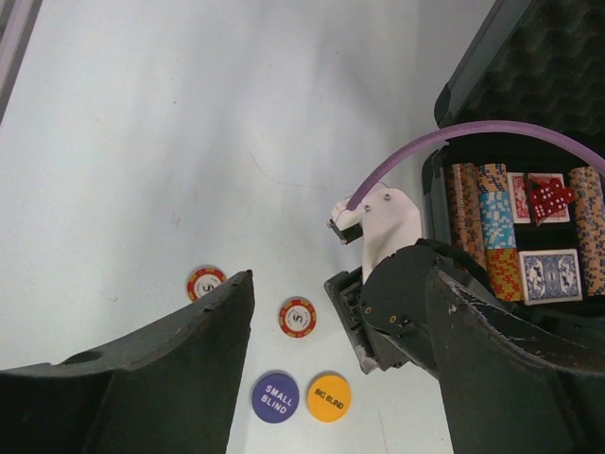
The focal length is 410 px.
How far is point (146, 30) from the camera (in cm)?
43.4
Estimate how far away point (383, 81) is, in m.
0.51
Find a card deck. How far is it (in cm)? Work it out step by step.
Position in the image: (551, 276)
Endpoints: (548, 251), (553, 302)
Size in pixels = √((553 - 548)² + (302 - 251)²) = 51 px
True size ≈ 6.3 cm
Depth = focal length × true size / size in pixels = 410 × 6.3 / 51 = 50.6 cm
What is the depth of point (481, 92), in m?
0.42
